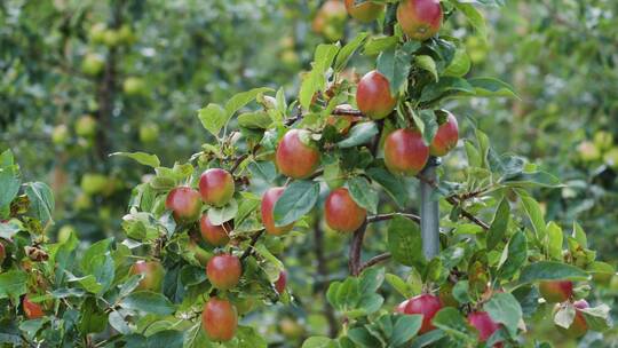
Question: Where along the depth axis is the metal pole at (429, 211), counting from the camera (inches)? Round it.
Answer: 80 inches.

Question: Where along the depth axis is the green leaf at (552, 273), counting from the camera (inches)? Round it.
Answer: 75 inches.

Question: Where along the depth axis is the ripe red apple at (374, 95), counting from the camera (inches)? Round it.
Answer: 77 inches.

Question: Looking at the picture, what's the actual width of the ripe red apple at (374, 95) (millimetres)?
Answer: About 68 millimetres across.

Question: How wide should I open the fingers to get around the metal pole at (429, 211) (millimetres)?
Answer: That'd be about 27 millimetres.

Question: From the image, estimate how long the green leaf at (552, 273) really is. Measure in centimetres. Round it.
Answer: About 9 centimetres.

